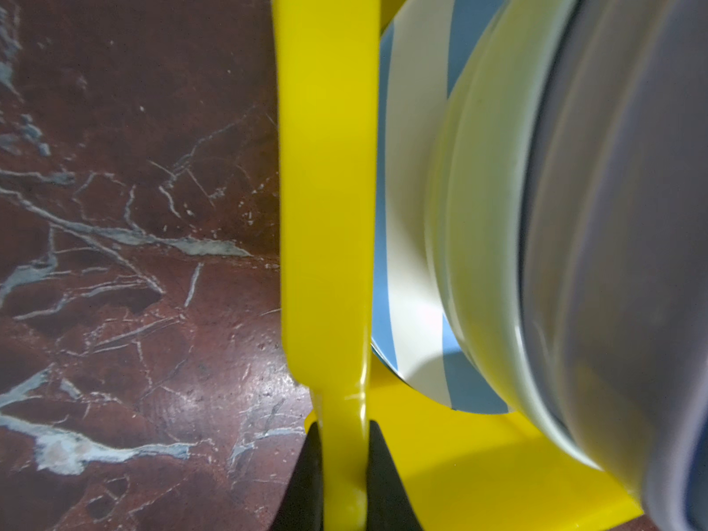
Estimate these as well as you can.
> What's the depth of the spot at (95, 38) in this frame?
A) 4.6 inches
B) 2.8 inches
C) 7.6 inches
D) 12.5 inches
A
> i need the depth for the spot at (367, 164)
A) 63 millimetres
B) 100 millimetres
A
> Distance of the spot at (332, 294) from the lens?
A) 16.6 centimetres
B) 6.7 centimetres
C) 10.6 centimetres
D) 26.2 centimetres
B
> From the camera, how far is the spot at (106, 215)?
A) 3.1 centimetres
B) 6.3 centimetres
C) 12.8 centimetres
C
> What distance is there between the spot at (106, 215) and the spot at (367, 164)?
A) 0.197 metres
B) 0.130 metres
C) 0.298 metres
B
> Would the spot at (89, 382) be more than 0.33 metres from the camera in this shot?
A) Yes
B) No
B
